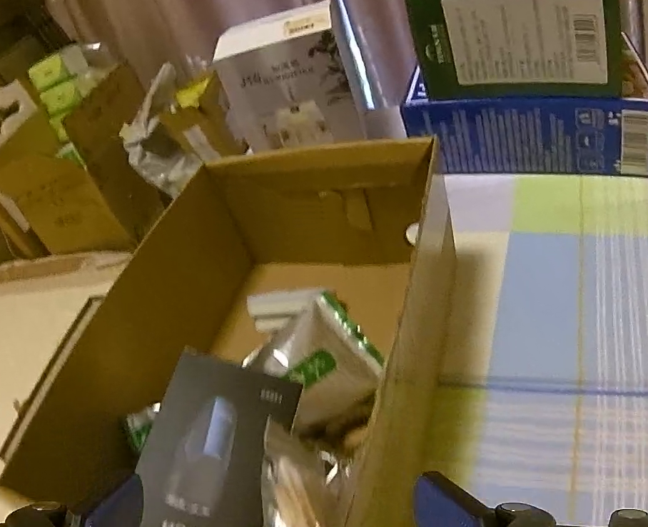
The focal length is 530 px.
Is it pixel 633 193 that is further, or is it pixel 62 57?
pixel 62 57

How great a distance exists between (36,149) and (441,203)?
49.32 inches

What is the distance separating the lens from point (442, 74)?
506mm

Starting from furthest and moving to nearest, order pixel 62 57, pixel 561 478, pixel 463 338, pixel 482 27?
pixel 62 57 > pixel 482 27 > pixel 463 338 > pixel 561 478

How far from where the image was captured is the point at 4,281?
1315 millimetres

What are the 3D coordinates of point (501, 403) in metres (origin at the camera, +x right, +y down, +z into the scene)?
(0.129, 0.096, 0.361)

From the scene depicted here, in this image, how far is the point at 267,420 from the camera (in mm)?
275

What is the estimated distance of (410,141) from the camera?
0.403 metres

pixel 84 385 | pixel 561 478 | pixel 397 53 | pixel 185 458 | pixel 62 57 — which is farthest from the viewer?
pixel 397 53

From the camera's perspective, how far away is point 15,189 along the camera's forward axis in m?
1.146

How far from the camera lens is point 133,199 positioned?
125.1cm

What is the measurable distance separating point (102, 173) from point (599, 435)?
1134mm

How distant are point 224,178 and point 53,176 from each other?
2.729 feet

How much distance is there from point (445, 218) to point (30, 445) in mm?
340

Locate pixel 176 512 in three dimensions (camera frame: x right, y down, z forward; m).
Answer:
(-0.079, 0.133, 0.258)

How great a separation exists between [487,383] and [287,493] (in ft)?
0.622

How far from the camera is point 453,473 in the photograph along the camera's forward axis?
0.331m

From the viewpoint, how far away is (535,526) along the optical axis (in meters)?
0.080

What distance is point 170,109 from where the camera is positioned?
118.2cm

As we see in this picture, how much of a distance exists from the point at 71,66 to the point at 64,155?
0.387 meters

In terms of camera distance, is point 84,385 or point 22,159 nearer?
point 84,385

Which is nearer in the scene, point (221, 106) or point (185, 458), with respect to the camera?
point (185, 458)

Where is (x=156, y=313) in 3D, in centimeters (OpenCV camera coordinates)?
(-13.2, 3.7, 40.8)
